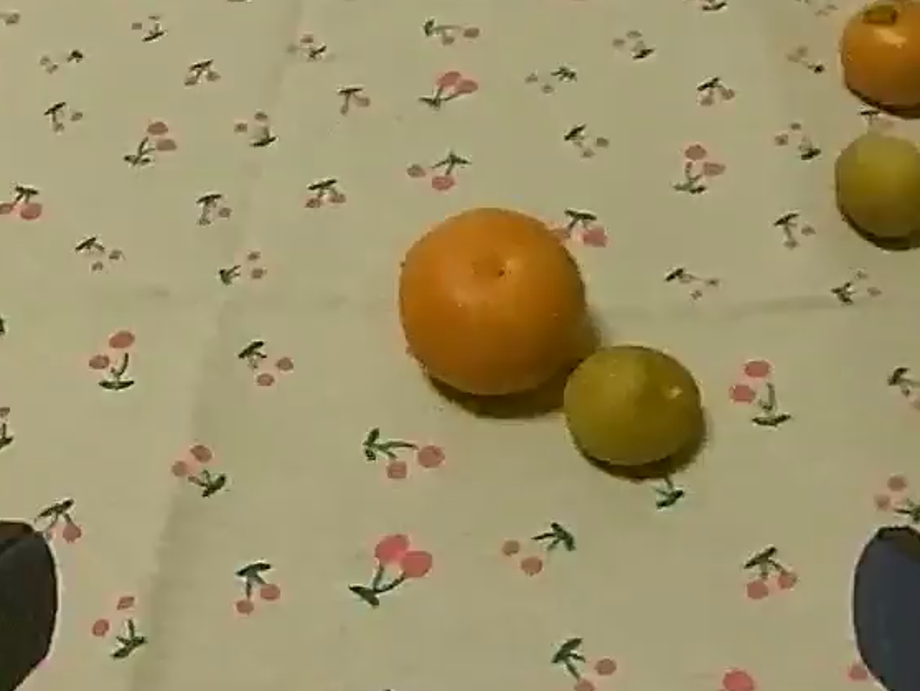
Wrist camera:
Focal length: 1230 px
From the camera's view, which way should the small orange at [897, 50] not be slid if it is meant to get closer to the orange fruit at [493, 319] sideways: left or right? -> Right
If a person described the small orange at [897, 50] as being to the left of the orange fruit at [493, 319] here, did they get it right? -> No
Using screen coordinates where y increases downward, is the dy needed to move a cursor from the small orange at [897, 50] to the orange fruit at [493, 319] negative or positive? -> Positive
